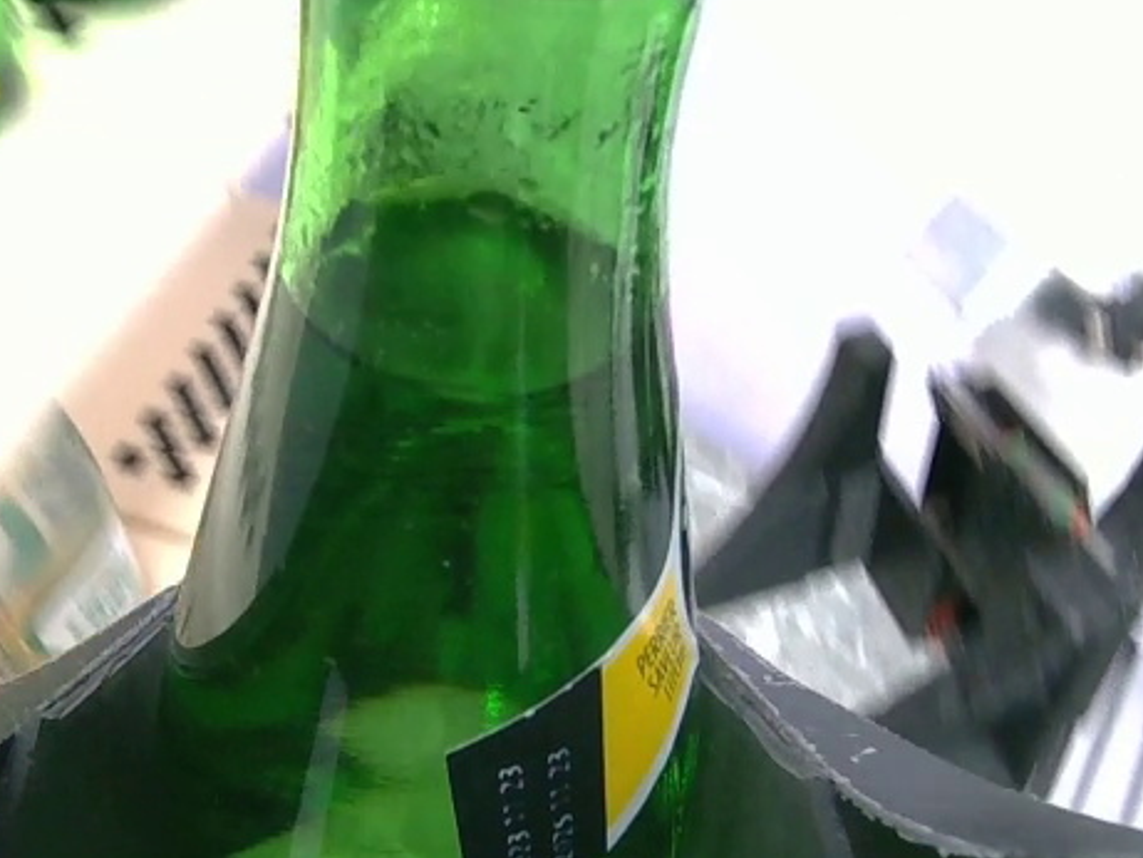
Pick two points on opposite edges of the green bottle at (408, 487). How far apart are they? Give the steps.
Physical size ≈ 4.3 cm
Edges: (213, 472), (686, 509)
Size in pixels = √((686 - 213)² + (509 - 472)²) = 474 px
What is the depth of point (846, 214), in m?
0.639
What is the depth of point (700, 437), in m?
0.792
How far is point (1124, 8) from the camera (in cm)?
48.4
